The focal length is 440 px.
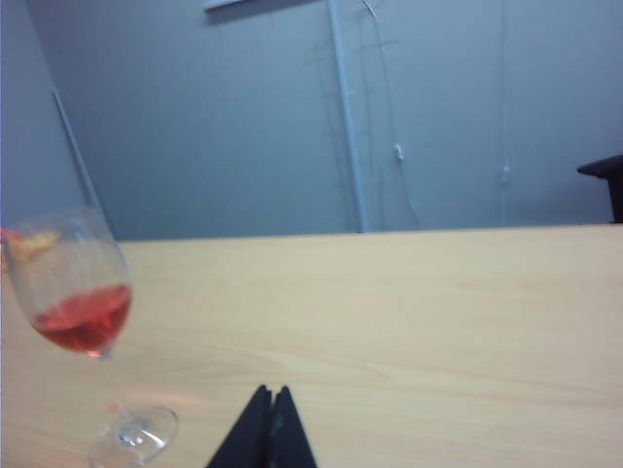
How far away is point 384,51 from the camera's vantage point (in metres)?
1.718

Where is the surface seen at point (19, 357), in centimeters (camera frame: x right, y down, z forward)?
(-38.4, 16.1, 57.3)

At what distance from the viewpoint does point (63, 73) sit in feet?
7.355

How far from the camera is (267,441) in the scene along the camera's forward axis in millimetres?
83

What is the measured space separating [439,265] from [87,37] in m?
2.178

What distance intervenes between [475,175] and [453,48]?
0.484m

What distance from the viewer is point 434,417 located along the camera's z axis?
0.350 m

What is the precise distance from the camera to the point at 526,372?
1.243 ft

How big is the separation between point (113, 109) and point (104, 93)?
0.086 metres

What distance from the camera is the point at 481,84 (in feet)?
5.384

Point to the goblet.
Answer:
(83, 312)

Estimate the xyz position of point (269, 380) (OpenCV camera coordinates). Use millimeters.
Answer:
(-47, 144, 433)

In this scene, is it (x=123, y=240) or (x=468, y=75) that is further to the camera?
(x=123, y=240)

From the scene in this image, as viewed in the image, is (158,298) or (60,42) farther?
(60,42)

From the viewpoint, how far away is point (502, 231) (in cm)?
67.4

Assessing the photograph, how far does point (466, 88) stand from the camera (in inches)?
65.46

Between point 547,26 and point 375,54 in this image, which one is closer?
point 547,26

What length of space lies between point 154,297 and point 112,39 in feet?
6.032
